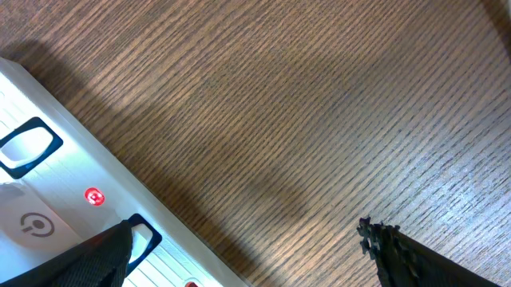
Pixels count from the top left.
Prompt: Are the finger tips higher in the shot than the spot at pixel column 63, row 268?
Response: Yes

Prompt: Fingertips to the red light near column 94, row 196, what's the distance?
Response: Approx. 63 mm

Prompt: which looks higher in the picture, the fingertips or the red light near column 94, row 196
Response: The red light near column 94, row 196

